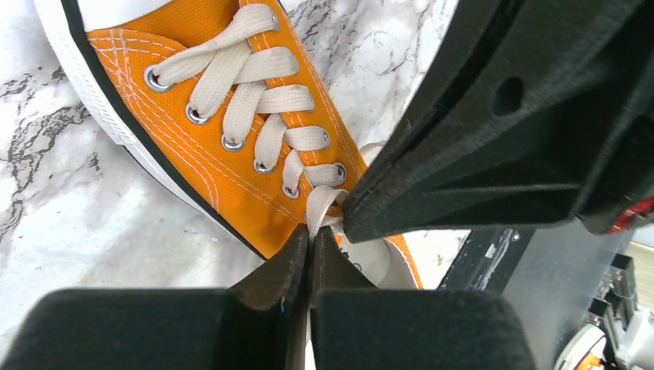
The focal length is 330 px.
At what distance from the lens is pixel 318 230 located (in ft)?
0.430

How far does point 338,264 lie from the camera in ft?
0.315

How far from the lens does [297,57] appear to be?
13.5 cm

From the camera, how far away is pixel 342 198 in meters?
0.139

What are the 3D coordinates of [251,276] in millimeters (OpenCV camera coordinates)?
(-21, 23, 88)

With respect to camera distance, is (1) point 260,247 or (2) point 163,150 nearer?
(2) point 163,150

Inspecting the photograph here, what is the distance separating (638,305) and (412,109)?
92.9 cm

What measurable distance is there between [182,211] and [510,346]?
0.166 m

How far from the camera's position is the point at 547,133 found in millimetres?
99

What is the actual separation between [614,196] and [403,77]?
167mm

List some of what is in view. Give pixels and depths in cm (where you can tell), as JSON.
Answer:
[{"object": "white lace", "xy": [320, 203]}, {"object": "shoe", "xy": [232, 147], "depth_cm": 13.5}]

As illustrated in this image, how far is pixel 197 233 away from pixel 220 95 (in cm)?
8.5

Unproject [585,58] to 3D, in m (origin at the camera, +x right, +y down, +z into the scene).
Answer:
(0.048, -0.025, 0.062)

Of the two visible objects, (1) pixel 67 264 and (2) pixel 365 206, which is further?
(1) pixel 67 264

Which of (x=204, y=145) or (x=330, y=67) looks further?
(x=330, y=67)

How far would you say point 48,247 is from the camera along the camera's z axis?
140mm

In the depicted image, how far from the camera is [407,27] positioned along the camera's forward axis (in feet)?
0.751

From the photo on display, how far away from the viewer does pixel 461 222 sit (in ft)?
0.408
